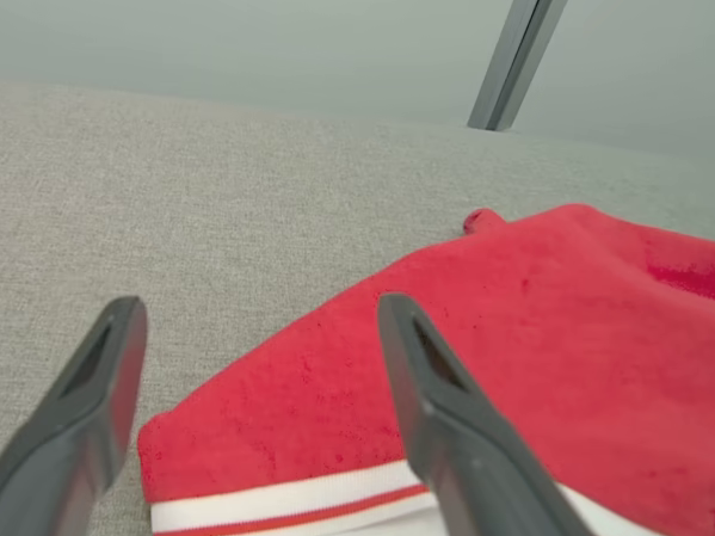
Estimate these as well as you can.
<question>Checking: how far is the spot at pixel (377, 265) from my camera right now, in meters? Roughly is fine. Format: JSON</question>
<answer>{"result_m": 0.30}</answer>
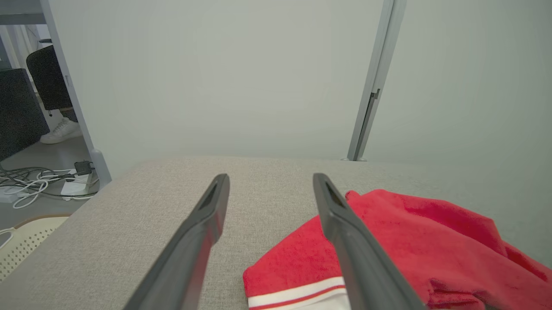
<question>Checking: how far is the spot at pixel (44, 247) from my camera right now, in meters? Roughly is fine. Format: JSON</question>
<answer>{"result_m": 0.27}</answer>
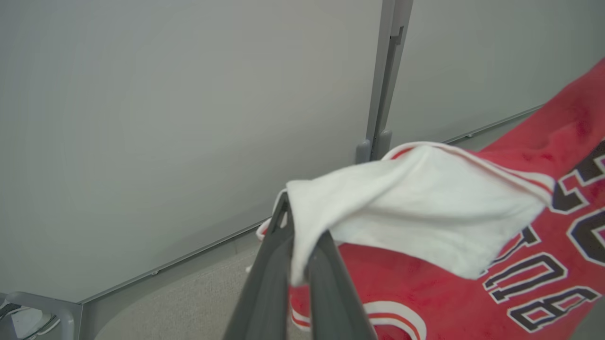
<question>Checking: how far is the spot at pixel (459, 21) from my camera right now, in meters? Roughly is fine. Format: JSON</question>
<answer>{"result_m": 0.44}</answer>
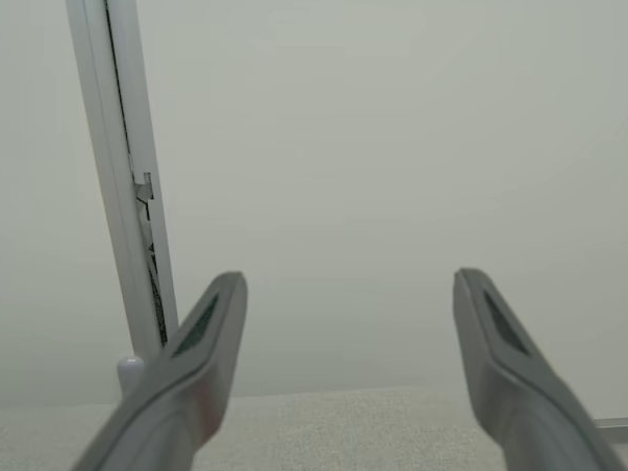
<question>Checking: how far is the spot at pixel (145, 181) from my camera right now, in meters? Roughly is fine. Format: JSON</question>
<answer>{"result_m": 0.64}</answer>
